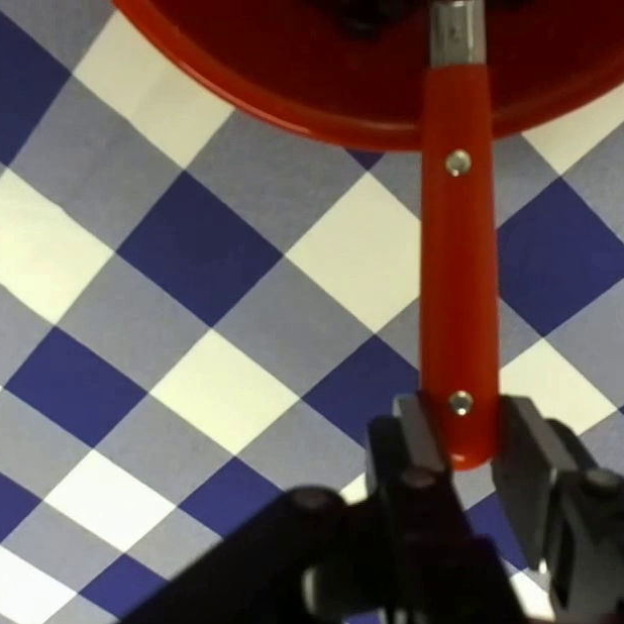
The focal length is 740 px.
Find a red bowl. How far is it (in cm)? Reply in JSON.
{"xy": [322, 82], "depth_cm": 18.2}
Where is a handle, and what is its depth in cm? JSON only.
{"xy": [457, 205], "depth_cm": 16.0}
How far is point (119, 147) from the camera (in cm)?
23.7
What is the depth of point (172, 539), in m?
0.332
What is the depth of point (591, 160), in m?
0.227
